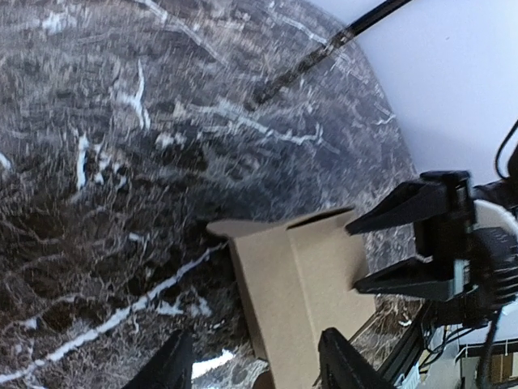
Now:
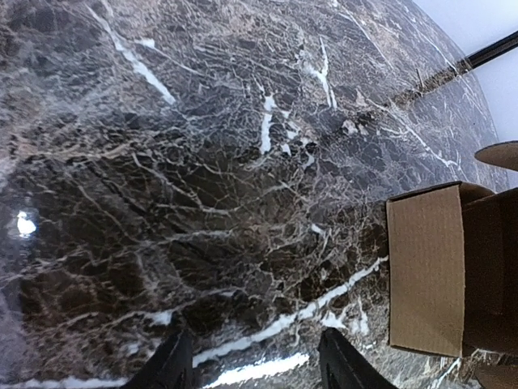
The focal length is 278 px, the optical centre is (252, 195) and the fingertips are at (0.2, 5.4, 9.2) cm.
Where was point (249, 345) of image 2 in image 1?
[97, 336]
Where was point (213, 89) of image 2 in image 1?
[36, 145]
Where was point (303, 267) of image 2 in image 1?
[127, 270]
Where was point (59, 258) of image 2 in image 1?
out of view
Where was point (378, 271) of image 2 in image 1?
[209, 261]
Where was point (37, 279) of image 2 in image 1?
out of view
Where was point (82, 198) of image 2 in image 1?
out of view
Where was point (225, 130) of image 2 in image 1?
[48, 176]
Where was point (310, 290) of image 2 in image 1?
[138, 286]
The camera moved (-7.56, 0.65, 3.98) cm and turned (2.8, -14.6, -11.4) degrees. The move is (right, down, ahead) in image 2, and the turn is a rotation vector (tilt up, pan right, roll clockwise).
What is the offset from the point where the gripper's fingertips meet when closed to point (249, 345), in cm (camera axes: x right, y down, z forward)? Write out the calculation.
In image 1: (97, 336)
Lens distortion: too large to triangulate
Estimated depth: about 12.2 cm
Right of the camera: about -0.1 cm
Down from the camera: about 7.3 cm
From the fingertips = (right, down, depth) - fingertips = (-0.1, 7.3, 12.2) - (0.2, 5.4, 9.2) = (-0.3, 1.9, 3.0) cm
Between the fingers? no
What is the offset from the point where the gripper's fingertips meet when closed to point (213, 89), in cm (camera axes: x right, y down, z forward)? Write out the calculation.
In image 1: (36, 145)
Lens distortion: too large to triangulate
Estimated depth: about 14.3 cm
Right of the camera: about -2.1 cm
Down from the camera: about -5.8 cm
From the fingertips = (right, down, depth) - fingertips = (-2.1, -5.8, 14.3) - (0.2, 5.4, 9.2) = (-2.3, -11.2, 5.1) cm
Between the fingers? no
